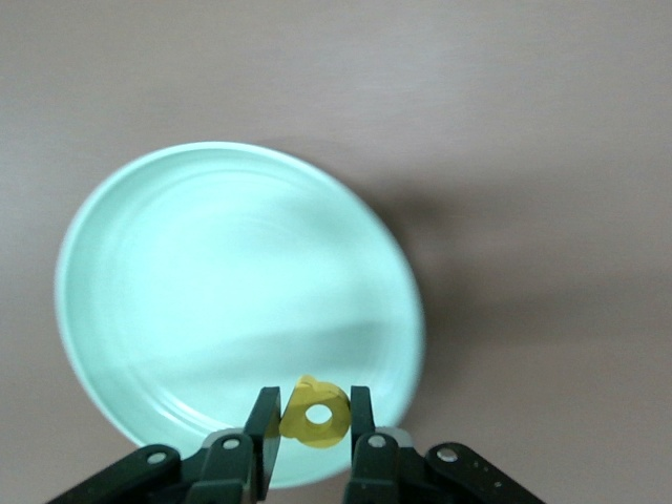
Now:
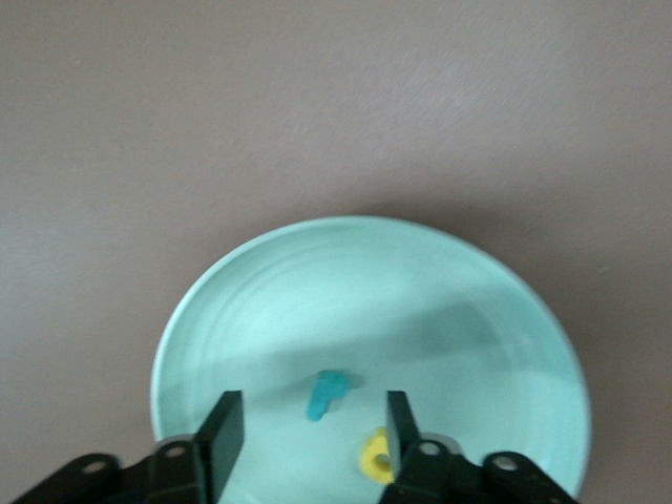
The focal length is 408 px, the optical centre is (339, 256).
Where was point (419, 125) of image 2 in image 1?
[310, 67]
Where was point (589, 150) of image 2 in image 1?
[454, 105]
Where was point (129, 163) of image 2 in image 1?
[52, 76]
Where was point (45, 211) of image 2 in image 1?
out of view
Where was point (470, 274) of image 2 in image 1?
[336, 203]
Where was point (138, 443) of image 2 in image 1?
[55, 338]
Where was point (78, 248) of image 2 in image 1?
[3, 153]
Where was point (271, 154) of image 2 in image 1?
[180, 82]
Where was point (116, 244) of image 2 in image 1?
[38, 152]
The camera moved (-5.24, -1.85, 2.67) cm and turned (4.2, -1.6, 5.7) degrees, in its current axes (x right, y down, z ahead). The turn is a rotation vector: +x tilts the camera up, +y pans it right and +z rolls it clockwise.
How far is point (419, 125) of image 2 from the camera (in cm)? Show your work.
In image 1: (310, 67)
Lens distortion: small
With the camera's turn undone = (310, 67) rotated by (-4.2, 1.6, -5.7) degrees = (306, 106)
Shift in x = 306 - 419 = -113 px
Pixels from centre = 306 - 339 = -33 px
Depth = (focal length * move right - pixels from centre * move ahead) / shift = (408 * (-5.24) - (-33) * 2.67) / (-113) = (-2137.92 - (-88.11)) / (-113) = -2049.81 / (-113) = 18.1 cm
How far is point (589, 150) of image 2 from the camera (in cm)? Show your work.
In image 1: (454, 105)
Lens distortion: small
With the camera's turn undone = (454, 105) rotated by (-4.2, 1.6, -5.7) degrees = (449, 126)
Shift in x = 449 - 589 = -140 px
Pixels from centre = 449 - 339 = 110 px
Depth = (focal length * move right - pixels from centre * move ahead) / shift = (408 * (-5.24) - 110 * 2.67) / (-140) = (-2137.92 - 293.7) / (-140) = -2431.62 / (-140) = 17.4 cm
